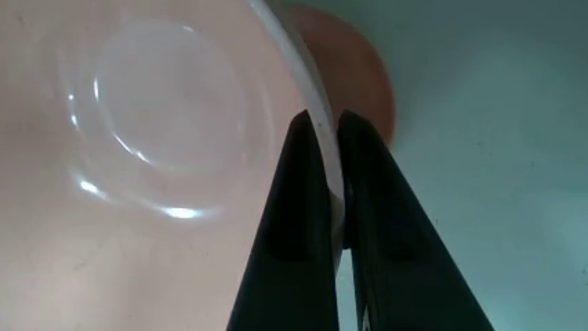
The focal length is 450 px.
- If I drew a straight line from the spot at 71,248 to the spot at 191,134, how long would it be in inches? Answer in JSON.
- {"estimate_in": 2.4}
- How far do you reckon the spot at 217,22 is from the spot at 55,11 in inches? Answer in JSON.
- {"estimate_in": 2.3}
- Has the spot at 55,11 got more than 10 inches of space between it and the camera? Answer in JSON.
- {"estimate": false}
